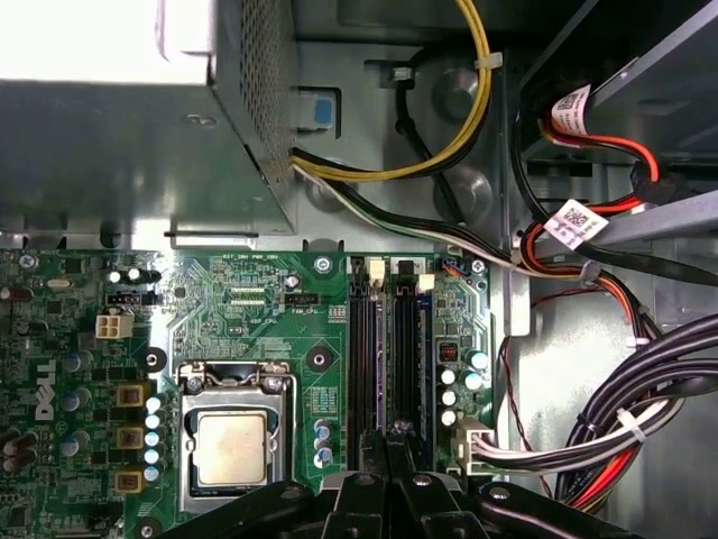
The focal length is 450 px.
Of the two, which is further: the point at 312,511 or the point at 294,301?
the point at 294,301

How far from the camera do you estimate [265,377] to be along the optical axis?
200mm

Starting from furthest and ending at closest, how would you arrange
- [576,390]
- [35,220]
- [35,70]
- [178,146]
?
[576,390] > [35,220] > [178,146] > [35,70]

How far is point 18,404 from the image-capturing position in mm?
195

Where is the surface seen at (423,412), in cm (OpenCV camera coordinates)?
(2.9, 6.0, 19.4)

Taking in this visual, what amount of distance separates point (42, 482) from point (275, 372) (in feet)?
0.370

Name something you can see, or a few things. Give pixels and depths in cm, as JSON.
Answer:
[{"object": "pale end clips", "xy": [376, 271], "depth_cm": 19.5}, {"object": "processor socket", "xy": [230, 444], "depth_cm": 19.4}]

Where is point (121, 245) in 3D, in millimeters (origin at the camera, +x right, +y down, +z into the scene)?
(-112, -14, 209)

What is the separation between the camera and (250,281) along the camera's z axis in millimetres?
205

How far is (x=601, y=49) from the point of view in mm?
154

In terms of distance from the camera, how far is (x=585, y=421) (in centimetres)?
16.6

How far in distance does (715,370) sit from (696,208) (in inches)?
2.73

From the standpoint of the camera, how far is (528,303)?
0.713ft

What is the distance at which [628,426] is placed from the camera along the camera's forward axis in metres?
0.153

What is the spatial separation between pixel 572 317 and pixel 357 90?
0.160 metres

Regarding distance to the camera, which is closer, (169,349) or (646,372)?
(646,372)

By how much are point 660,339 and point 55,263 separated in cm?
25.1

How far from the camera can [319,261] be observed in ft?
0.678
